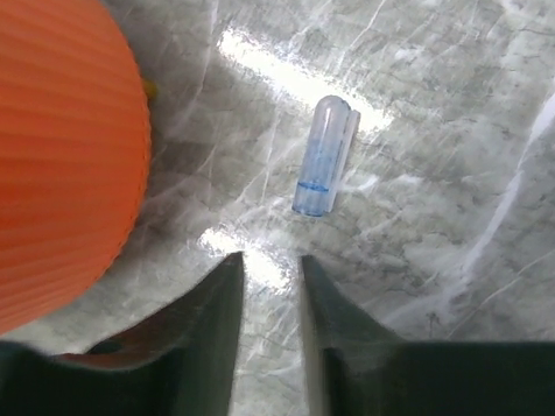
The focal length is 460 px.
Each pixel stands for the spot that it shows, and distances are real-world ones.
Prompt: How far is it from point (240,145) over to point (352,274)?
Response: 6.7 centimeters

Prompt: Taking 30 centimeters as the threshold, is point (532,325) beyond it from the camera?
Response: no

Prompt: Nearer to camera: point (450,5), or point (185,112)?
Response: point (450,5)

Prompt: Is point (20,297) less than 20 centimeters away from where the picture was taken?
Response: yes

Prompt: Could you work out the distance between point (532,325) and point (450,5)?
Response: 11.6 centimeters

